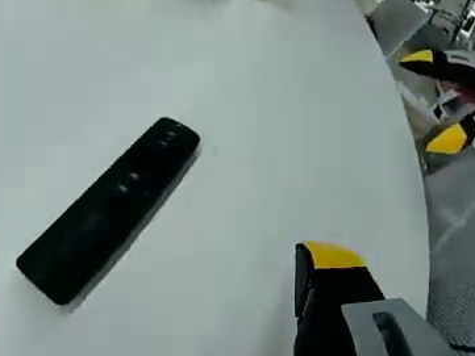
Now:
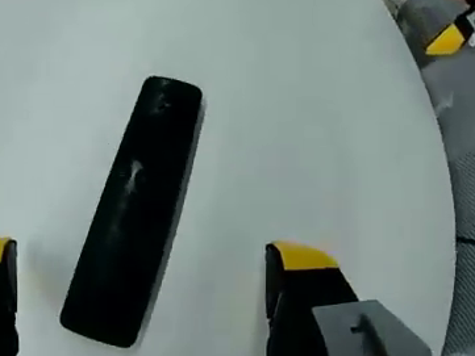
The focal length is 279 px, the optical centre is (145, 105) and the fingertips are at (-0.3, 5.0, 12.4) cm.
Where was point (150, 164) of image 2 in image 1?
[142, 178]
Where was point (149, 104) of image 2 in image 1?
[155, 136]
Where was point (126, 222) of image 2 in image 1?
[108, 210]
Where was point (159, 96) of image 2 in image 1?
[165, 133]
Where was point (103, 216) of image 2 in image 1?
[83, 205]
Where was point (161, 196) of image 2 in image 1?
[140, 197]
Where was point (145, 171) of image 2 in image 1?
[138, 180]
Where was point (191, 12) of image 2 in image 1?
[220, 80]
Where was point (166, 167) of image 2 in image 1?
[152, 183]
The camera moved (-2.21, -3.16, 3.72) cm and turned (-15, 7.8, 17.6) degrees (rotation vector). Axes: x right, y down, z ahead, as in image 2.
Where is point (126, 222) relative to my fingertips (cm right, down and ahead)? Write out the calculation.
Match in image 1: (108, 210)
Lens distortion: small
Corrected for the turn = (108, 210) rotated by (15, -7.8, -17.6) degrees = (94, 146)
Parallax in y = 146 - 222 = -76 px
Pixels from centre = 146 - 105 = 41 px
Depth = (focal length · move down - pixels from centre · move ahead) / parallax = (279 · (-3.16) - 41 · 3.72) / (-76) = (-881.64 - 152.52) / (-76) = -1034.16 / (-76) = 13.6 cm
Right of the camera ≈ -1.0 cm
Down from the camera ≈ 6.2 cm
Offset = (right, down, depth) - fingertips = (-1.0, 6.2, 13.6) - (-0.3, 5.0, 12.4) = (-0.7, 1.2, 1.2) cm
Would the fingertips close on that exact spot? maybe
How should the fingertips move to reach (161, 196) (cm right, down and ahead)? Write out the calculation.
Match in image 1: (140, 197)
Lens distortion: small
Corrected for the turn = (140, 197) rotated by (15, -7.8, -17.6) degrees = (119, 125)
Parallax in y = 125 - 196 = -71 px
Pixels from centre = 125 - 105 = 20 px
Depth = (focal length · move down - pixels from centre · move ahead) / parallax = (279 · (-3.16) - 20 · 3.72) / (-71) = (-881.64 - 74.4) / (-71) = -956.04 / (-71) = 13.5 cm
Right of the camera ≈ 0.8 cm
Down from the camera ≈ 4.6 cm
Offset = (right, down, depth) - fingertips = (0.8, 4.6, 13.5) - (-0.3, 5.0, 12.4) = (1.1, -0.4, 1.1) cm
Would the fingertips close on that exact spot? maybe
